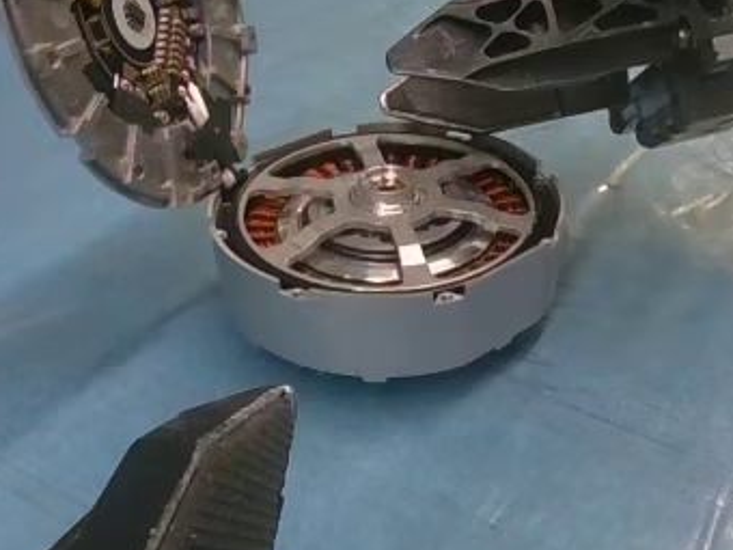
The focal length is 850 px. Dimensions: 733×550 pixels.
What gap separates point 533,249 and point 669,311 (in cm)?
4.9

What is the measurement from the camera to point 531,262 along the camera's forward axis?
20.5cm

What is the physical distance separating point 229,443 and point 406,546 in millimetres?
94

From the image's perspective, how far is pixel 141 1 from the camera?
0.218 metres

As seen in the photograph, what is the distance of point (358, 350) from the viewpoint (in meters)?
0.201

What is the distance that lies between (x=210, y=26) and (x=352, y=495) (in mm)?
133

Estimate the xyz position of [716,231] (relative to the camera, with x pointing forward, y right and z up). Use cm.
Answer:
(25.9, 11.1, 1.4)

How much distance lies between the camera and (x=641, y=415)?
0.636 ft

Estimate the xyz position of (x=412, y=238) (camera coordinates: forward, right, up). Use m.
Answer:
(0.212, 0.012, 0.009)

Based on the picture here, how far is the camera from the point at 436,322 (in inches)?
7.77

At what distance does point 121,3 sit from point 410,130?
0.083 m

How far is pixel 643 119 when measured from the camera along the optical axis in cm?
24.0

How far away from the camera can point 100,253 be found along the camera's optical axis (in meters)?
0.271

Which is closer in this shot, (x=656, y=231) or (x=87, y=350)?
(x=87, y=350)

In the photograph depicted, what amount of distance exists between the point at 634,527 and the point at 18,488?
0.134 meters

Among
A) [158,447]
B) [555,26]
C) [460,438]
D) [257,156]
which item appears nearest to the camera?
[158,447]

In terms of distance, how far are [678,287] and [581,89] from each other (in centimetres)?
6.2

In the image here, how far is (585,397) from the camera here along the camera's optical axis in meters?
0.200

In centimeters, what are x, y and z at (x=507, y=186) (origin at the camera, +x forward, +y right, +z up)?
(23.1, 3.9, 2.4)

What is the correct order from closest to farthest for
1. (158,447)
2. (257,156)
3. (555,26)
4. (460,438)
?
1. (158,447)
2. (460,438)
3. (555,26)
4. (257,156)

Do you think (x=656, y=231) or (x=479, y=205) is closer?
(x=479, y=205)

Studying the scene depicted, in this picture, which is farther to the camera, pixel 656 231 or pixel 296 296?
pixel 656 231

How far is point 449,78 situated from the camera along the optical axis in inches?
8.67
